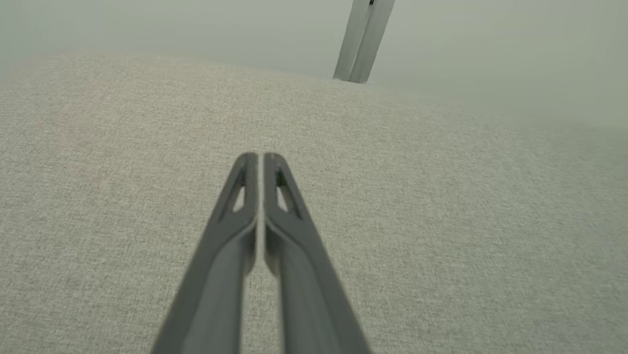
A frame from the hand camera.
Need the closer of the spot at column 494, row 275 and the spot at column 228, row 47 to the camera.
the spot at column 494, row 275
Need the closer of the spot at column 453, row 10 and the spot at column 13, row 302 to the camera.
the spot at column 13, row 302
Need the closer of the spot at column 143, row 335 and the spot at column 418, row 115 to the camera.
the spot at column 143, row 335
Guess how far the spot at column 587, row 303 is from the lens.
around 26.1 cm
